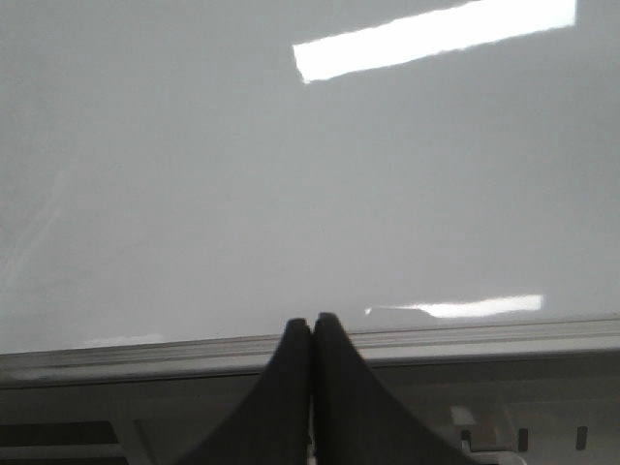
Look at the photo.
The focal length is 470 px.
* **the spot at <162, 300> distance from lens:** 12 inches
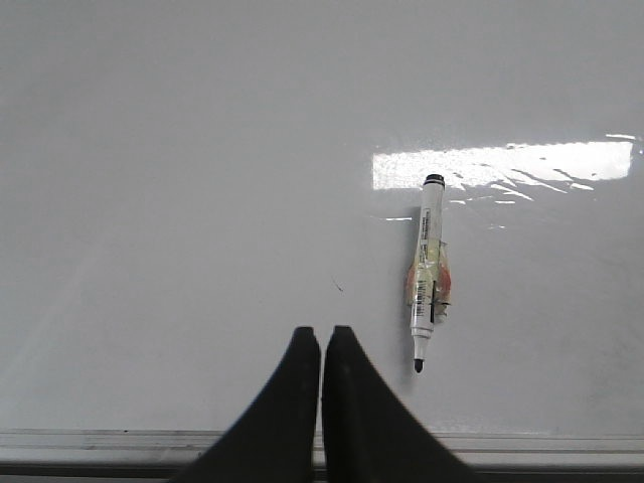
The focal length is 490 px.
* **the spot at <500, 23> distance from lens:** 17 inches
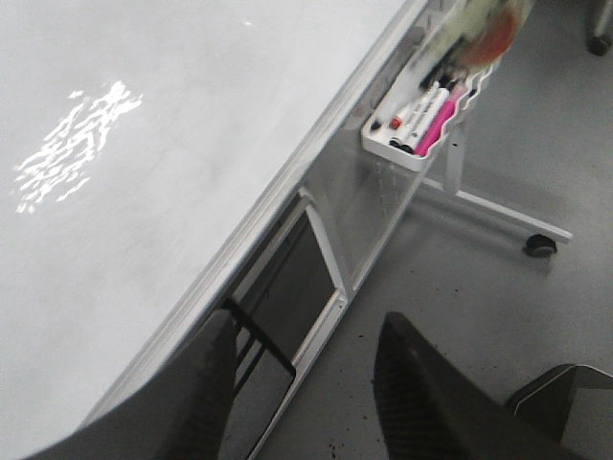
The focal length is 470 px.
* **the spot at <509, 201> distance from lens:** 49 inches
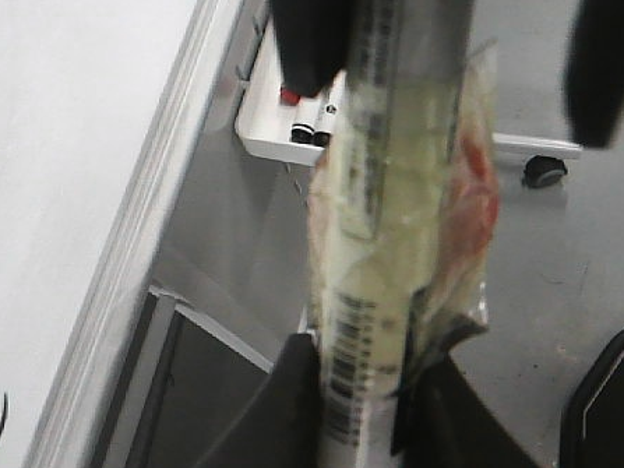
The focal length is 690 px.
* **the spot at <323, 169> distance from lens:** 4 inches
